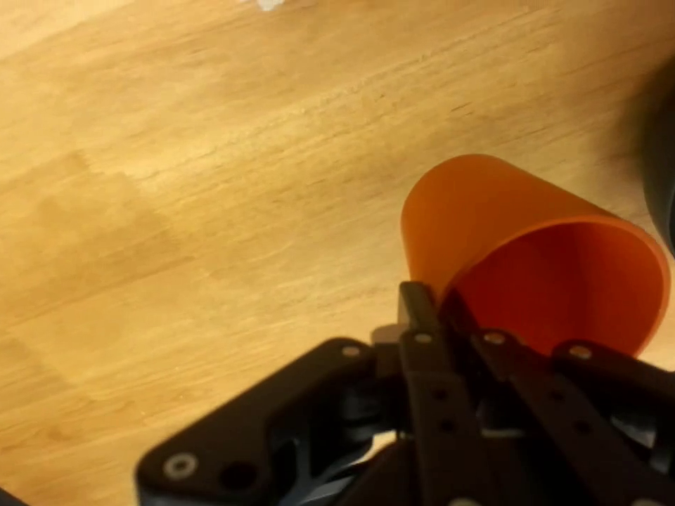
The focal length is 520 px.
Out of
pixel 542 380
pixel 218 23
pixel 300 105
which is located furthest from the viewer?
pixel 300 105

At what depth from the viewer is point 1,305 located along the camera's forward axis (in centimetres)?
35.6

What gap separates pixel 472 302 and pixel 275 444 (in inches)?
5.65

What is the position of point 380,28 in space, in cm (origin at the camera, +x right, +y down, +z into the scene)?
(2.3, -11.8, 27.3)

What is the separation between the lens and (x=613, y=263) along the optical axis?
0.180 metres

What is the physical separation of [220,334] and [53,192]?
157 millimetres

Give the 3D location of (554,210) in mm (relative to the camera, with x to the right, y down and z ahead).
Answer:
(62, -12, 149)

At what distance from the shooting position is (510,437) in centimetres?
9.7

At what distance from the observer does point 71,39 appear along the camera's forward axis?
25.9cm

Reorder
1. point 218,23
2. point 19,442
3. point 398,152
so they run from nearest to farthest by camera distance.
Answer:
1. point 218,23
2. point 398,152
3. point 19,442

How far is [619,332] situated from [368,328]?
0.814 feet

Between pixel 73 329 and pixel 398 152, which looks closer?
pixel 398 152

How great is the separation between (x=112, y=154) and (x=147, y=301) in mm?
117

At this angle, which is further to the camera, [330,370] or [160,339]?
[160,339]

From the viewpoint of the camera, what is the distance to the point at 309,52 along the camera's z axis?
0.905 feet

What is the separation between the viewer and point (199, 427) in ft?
0.309

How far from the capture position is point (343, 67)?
28.3cm

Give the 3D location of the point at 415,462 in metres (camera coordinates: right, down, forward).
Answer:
(0.012, 0.033, 0.081)

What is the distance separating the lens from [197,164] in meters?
0.308

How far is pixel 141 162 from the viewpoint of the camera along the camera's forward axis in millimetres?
303

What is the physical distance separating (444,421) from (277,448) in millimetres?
31

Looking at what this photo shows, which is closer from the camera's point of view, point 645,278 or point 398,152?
point 645,278

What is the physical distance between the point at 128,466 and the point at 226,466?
18.82 inches
